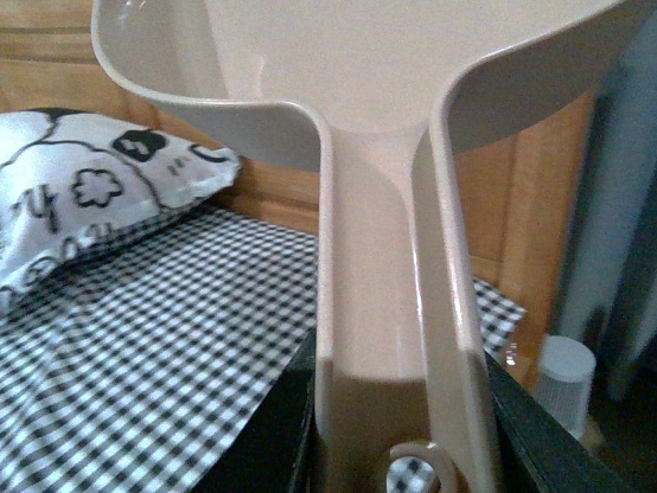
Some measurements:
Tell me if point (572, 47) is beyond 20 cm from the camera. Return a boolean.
false

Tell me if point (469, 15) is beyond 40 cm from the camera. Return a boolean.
false

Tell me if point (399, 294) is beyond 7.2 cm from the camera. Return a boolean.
true

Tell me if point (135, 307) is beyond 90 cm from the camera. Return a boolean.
false

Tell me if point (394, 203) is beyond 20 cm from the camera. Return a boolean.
false

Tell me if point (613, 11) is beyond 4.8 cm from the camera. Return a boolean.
true

